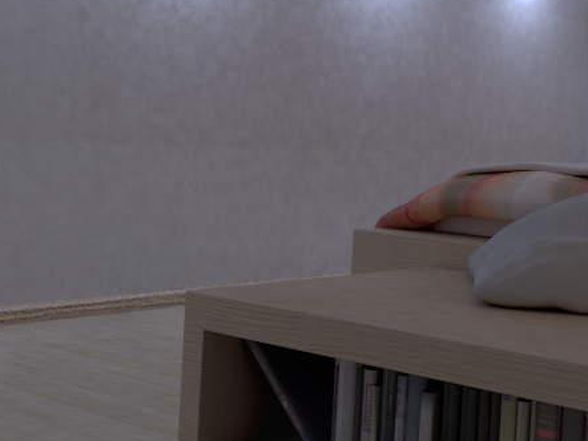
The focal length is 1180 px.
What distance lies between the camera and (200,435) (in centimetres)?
182

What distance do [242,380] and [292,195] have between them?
83.1 inches

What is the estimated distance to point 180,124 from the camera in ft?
11.7

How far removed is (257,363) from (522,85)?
10.9 ft

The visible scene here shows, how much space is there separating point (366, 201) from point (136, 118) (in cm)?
109

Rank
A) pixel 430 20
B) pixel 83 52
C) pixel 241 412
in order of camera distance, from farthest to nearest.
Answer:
pixel 430 20 > pixel 83 52 > pixel 241 412

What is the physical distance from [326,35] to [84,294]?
1.25 metres

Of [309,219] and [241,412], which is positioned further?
[309,219]

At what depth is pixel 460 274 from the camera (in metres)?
2.19

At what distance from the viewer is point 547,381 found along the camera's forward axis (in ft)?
4.58

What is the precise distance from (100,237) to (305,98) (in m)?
0.92

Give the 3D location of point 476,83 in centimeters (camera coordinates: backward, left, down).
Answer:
(-469, -73, -55)

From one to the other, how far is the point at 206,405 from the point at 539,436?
21.8 inches

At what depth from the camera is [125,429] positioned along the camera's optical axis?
2190mm

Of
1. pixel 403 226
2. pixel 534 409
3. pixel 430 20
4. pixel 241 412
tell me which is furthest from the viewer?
pixel 430 20

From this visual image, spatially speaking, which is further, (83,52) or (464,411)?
(83,52)

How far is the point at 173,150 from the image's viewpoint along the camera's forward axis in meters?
3.56

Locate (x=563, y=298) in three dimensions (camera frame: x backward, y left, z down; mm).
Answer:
(-1737, -401, 117)

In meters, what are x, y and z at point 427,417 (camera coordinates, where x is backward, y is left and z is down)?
(-1.60, -0.18, 0.27)

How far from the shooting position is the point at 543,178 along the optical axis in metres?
2.29

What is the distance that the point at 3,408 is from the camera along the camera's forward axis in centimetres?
231

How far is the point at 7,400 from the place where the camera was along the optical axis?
7.80 ft

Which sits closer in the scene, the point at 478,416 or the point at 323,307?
the point at 478,416
